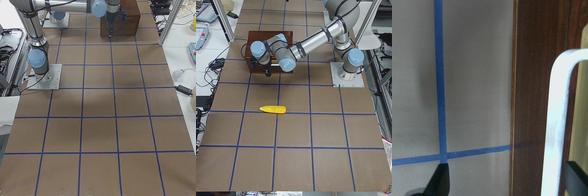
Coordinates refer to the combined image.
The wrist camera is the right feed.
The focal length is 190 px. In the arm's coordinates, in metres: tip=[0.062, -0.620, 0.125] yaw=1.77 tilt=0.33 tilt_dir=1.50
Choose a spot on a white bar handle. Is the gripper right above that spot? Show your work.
White bar handle: at (559, 122)
Going straight down, the gripper lands at: (472, 122)
Error right in the image ≈ 0.029 m
Error up in the image ≈ 0.044 m
Image right, in the arm's axes = (cos(yaw), sin(yaw)) = (cos(1.77), sin(1.77)) = (-0.198, 0.980)
Image up, in the arm's axes = (-sin(yaw), cos(yaw)) = (-0.980, -0.198)
Move = error right × image right + error up × image up = 0.029 × (-0.198, 0.980) + 0.044 × (-0.980, -0.198) = (-0.049, 0.020) m
New position = tip + move = (0.062, -0.620) + (-0.049, 0.020) = (0.013, -0.600) m
Distance to move = √((-0.049)² + 0.020²) = 0.053 m
Lined up (within 0.02 m)? 0.053 ≥ 0.02, so no
